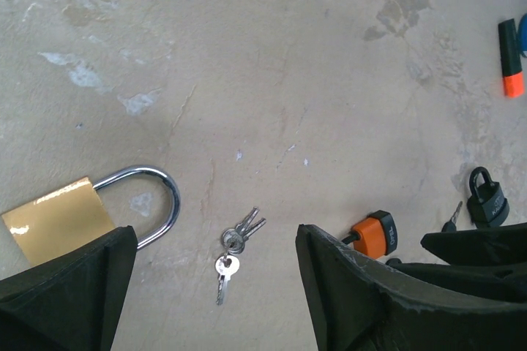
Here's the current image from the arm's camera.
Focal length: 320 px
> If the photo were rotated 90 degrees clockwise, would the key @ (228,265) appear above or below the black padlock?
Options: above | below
above
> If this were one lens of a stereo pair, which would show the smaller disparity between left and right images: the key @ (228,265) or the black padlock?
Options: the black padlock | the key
the black padlock
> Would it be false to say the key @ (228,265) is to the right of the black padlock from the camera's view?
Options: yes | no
yes
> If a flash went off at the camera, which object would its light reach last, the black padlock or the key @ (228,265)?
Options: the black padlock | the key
the black padlock
